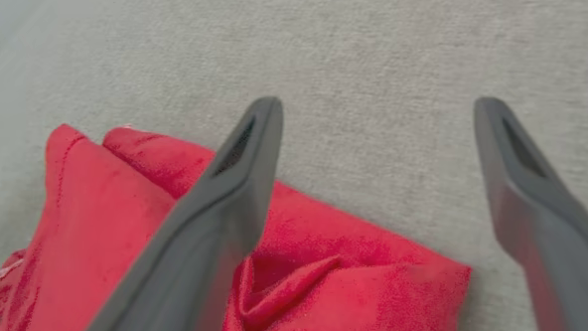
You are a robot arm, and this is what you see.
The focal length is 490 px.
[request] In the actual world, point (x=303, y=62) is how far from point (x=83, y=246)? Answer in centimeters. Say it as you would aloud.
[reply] fourteen centimetres
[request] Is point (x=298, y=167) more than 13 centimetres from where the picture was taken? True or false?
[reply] true
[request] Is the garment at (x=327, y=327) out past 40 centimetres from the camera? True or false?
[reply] false
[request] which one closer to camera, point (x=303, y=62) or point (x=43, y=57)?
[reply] point (x=303, y=62)
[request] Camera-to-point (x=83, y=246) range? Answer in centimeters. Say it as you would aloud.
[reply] twenty-two centimetres
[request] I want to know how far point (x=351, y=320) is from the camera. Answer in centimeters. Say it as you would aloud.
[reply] sixteen centimetres
